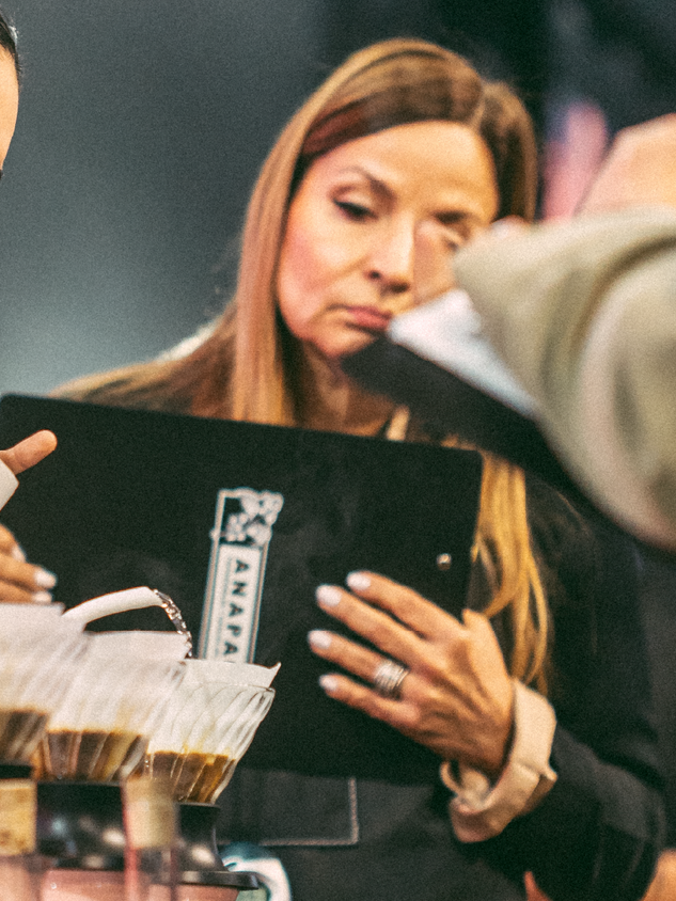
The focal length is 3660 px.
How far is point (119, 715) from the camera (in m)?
1.997
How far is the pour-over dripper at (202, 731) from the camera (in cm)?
207.0
